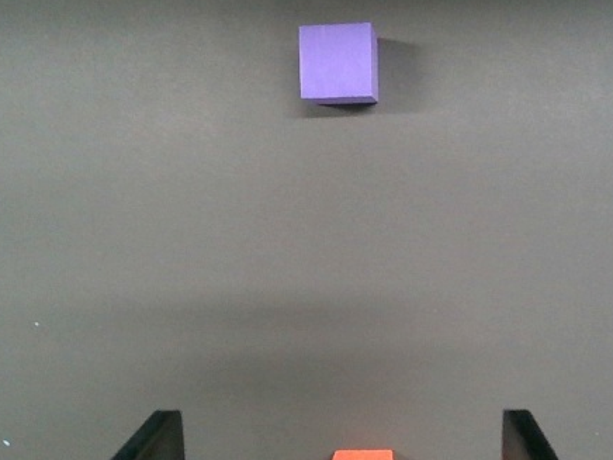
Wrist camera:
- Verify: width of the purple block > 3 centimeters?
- Yep.
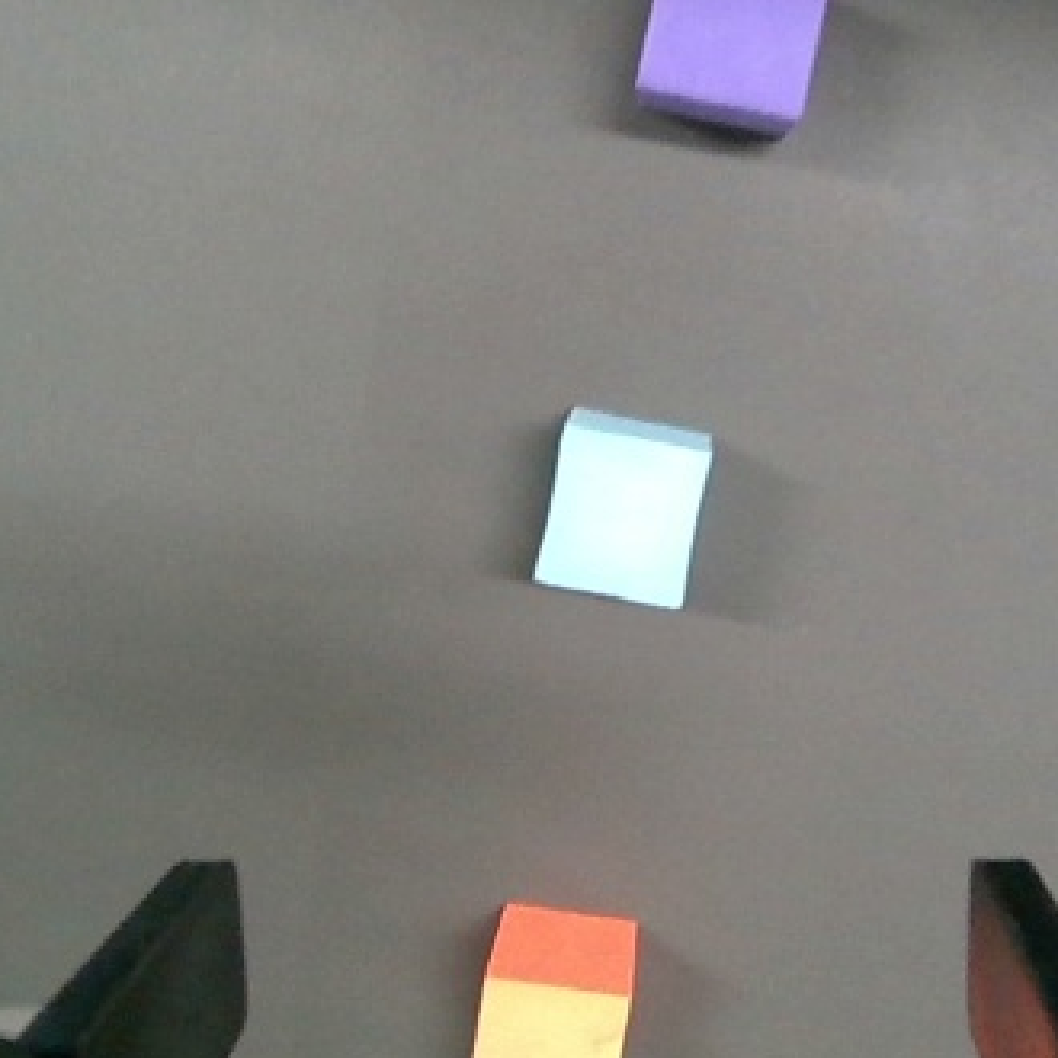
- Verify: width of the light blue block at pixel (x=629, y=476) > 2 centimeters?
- Yep.
